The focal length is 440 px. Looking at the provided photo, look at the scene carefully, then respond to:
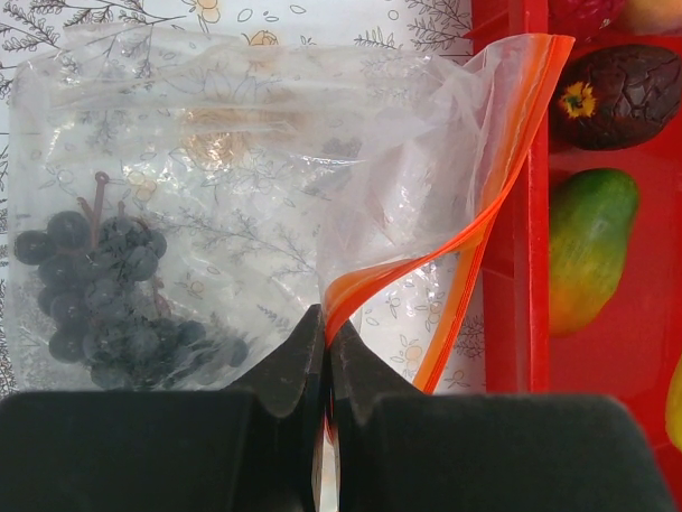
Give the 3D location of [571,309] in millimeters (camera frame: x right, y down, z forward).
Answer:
(141, 33, 270)

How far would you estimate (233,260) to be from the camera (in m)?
0.271

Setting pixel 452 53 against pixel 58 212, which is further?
pixel 452 53

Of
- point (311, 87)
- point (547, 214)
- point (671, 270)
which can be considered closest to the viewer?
point (547, 214)

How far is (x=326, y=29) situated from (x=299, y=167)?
82 millimetres

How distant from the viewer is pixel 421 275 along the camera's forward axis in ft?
1.001

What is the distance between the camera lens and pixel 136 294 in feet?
0.841

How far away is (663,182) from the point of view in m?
0.339

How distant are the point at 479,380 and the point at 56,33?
13.58 inches

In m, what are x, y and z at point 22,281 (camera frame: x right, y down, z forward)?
(-0.180, 0.014, 0.242)

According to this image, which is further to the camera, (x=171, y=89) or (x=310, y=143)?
(x=310, y=143)

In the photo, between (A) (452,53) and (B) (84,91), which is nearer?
(B) (84,91)

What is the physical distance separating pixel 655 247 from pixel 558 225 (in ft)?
0.444

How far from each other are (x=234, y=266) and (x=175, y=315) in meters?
0.047

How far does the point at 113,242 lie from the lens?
25.0 centimetres

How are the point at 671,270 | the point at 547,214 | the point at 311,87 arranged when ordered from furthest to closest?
the point at 671,270
the point at 311,87
the point at 547,214

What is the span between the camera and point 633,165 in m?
0.329

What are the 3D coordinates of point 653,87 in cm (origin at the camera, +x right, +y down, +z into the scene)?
(17.4, -9.4, 24.8)

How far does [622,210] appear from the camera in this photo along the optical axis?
27.1 cm

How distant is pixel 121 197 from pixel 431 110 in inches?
7.66

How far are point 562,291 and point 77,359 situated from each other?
29.4 cm

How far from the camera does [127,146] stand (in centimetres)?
24.4

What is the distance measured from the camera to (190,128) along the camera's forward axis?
251 millimetres
